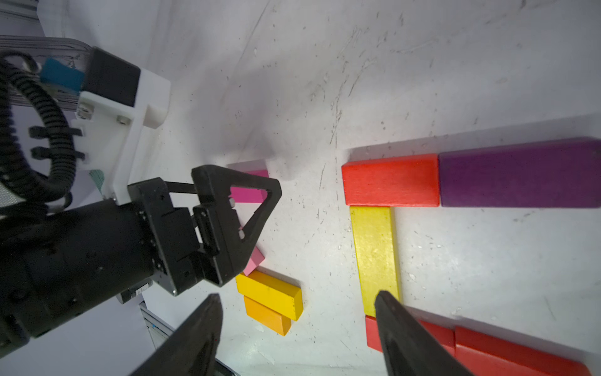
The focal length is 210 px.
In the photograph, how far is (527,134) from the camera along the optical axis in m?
0.110

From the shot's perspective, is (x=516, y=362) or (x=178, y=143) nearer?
(x=516, y=362)

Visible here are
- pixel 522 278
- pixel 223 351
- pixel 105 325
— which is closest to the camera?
pixel 522 278

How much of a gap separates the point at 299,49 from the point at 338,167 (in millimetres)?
90

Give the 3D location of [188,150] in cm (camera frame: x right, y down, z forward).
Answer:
(-14.1, -4.1, 27.7)

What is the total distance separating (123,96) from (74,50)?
33.6cm

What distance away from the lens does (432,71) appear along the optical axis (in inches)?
4.86

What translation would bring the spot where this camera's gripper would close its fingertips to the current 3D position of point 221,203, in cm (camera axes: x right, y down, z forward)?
(-4.6, -4.0, 3.3)

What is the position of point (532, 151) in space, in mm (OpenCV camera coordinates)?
(113, -15, 100)

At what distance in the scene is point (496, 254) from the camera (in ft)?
0.426

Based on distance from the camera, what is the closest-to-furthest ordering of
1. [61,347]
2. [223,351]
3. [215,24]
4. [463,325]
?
[463,325]
[215,24]
[223,351]
[61,347]

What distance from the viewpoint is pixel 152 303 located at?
54.9cm

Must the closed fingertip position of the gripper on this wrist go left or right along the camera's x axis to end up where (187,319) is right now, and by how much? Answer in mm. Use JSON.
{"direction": "left", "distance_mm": 41}

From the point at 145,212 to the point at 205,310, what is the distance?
70 millimetres

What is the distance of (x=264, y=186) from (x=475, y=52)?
14.9 centimetres

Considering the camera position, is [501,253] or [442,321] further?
[442,321]

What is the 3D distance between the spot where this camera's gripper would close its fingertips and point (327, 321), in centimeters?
15.6

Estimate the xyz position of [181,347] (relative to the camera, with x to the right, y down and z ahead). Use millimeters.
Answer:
(-36, 48, 66)

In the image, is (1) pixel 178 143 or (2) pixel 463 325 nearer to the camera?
(2) pixel 463 325

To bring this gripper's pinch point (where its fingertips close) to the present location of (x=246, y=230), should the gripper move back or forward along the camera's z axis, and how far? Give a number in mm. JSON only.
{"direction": "forward", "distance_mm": 59}

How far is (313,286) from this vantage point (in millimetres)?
219

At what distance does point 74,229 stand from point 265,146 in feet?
0.462

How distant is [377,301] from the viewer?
0.094m

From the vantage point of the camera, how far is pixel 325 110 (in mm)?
164

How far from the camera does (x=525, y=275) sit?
0.125 metres

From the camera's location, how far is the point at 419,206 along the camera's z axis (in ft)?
0.436

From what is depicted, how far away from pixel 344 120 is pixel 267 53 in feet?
0.282
